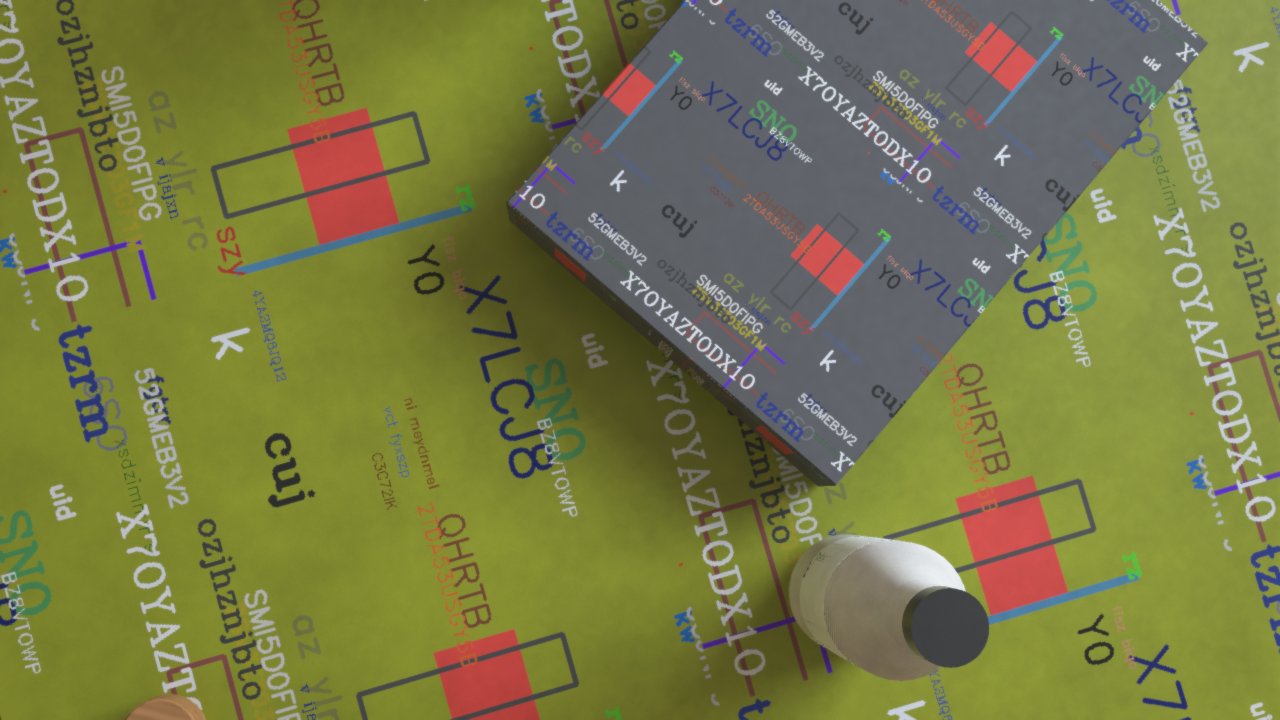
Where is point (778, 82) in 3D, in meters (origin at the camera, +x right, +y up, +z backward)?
(0.068, 0.137, -0.829)

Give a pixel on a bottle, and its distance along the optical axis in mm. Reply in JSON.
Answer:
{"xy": [886, 606], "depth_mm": 686}

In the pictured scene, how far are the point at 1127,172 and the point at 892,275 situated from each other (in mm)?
163

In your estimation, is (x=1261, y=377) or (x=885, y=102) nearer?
(x=885, y=102)

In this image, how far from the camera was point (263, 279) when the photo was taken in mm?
867

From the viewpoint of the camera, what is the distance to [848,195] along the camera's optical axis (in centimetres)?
82.6

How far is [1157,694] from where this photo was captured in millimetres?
872

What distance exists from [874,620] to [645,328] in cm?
21.0

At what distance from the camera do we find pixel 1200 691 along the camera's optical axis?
87.3cm

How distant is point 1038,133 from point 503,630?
0.37 m

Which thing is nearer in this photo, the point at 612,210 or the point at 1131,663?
the point at 612,210

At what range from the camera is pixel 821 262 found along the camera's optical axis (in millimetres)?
823

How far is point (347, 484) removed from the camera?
86.1 centimetres

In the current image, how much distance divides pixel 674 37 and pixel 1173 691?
1.387 ft

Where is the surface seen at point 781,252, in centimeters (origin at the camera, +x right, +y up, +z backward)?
(6.9, 5.3, -82.2)

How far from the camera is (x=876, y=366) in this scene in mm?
820

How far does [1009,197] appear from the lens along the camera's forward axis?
83.0cm
